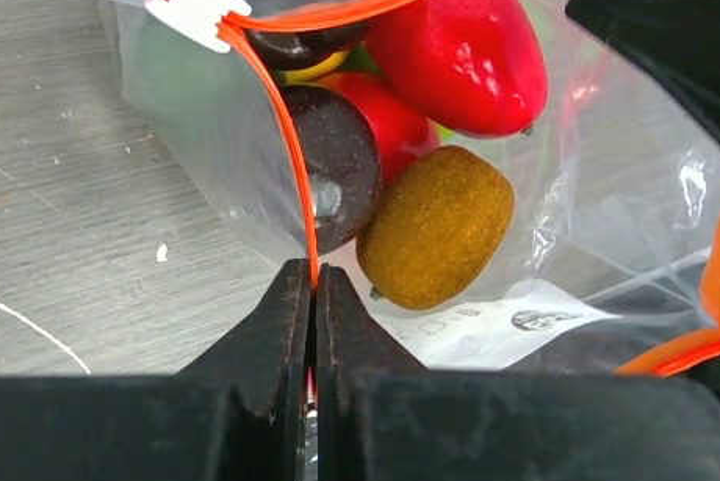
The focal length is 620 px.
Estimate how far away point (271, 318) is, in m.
0.11
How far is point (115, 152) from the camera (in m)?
0.31
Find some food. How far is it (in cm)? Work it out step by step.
Location: (437, 226)
Opposite edges: (389, 298), (481, 160)
Span in pixels = sqrt((481 - 389)^2 + (298 - 160)^2) = 166 px
Physical span: about 6.3 cm
Distance from the camera = focal length * physical span / span in pixels = 620 * 6.3 / 166 = 23.5 cm
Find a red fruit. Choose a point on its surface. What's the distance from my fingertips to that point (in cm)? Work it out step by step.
Where the fingertips would meet: at (309, 276), depth: about 14.9 cm
Red fruit: at (459, 54), depth: about 22.4 cm
Ahead = object depth - fingertip depth = 22.4 - 14.9 = 7.5 cm
Right of the fingertips: about 5.4 cm
Down from the fingertips: about -7.3 cm
Total distance = sqrt(ahead^2 + right^2 + down^2) = sqrt(7.5^2 + 5.4^2 + (-7.3)^2) = 11.8 cm
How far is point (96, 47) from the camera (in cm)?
30.1
